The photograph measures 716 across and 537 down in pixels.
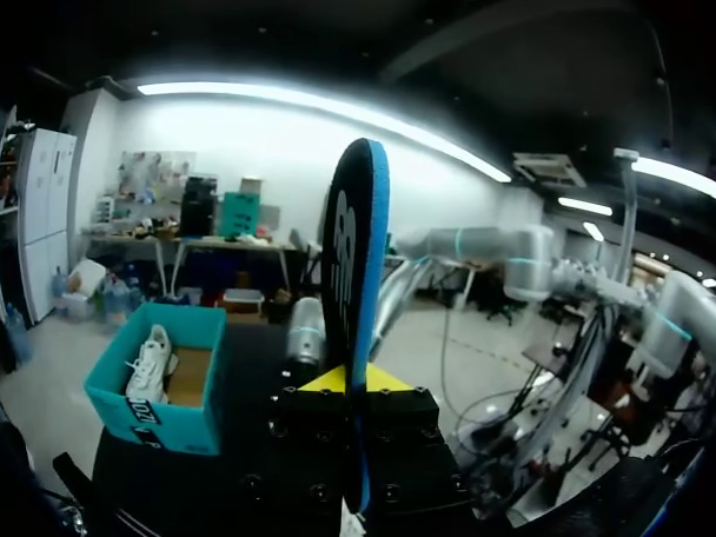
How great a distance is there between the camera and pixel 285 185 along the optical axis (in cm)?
287.7

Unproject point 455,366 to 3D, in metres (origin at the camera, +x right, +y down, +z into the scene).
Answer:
(0.954, 0.965, 2.181)

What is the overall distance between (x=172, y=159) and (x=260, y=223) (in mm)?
1486

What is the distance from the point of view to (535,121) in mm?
2382

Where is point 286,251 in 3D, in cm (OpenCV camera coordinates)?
(-80.9, -19.4, 274.7)

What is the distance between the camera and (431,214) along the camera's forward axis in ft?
12.34

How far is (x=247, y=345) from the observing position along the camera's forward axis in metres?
0.76

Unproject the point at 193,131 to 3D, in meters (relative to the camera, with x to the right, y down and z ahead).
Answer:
(-2.021, -1.694, 2.224)

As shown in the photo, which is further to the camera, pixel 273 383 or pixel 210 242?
pixel 210 242

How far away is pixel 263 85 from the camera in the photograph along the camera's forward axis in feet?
6.61

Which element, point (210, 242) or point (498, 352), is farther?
point (498, 352)

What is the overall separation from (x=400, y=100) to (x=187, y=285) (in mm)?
3496

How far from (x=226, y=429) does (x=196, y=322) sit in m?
0.34

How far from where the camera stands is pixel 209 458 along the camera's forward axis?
0.32 meters

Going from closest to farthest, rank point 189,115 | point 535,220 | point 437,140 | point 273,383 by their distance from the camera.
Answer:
point 273,383
point 189,115
point 437,140
point 535,220

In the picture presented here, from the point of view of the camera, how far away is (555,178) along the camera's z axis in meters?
2.97

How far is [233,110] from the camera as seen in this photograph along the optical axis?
235.6 cm

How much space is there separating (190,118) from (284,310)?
2688 mm

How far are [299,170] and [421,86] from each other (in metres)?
2.11

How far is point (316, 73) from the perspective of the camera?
228.7cm

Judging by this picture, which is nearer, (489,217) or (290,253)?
(290,253)

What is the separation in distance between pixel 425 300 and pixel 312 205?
237.5cm

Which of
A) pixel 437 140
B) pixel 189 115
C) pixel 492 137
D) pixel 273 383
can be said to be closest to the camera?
pixel 273 383
